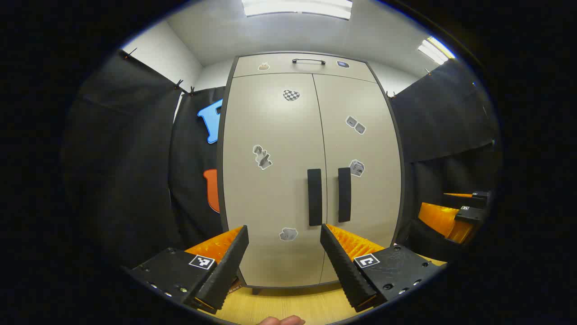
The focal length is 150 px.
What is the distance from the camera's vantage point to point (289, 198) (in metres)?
0.316

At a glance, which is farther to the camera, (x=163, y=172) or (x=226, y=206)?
(x=163, y=172)

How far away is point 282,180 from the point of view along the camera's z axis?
1.045 ft

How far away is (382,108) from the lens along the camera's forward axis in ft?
1.110

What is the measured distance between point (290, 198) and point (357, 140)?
23.2cm

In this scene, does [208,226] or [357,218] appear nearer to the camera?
[357,218]

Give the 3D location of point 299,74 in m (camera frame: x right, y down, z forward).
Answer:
(0.037, -0.304, 0.350)

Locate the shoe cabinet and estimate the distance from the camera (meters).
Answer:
[311,176], 0.291 meters

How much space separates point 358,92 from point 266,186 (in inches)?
15.74

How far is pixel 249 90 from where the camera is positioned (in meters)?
0.334

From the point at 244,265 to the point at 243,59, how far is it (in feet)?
2.408

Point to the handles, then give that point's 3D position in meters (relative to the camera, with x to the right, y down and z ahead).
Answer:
(344,196), at (0.124, 0.077, 0.288)

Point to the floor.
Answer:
[288,302]

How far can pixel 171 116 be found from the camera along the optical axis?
0.605 meters

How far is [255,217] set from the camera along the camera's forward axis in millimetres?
307

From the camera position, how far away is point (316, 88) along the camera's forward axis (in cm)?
34.5

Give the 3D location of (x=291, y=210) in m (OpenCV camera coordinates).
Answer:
(0.009, 0.118, 0.314)

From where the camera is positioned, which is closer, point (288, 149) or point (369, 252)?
point (369, 252)

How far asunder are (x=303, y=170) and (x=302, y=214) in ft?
0.379

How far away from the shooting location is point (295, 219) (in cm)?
31.2
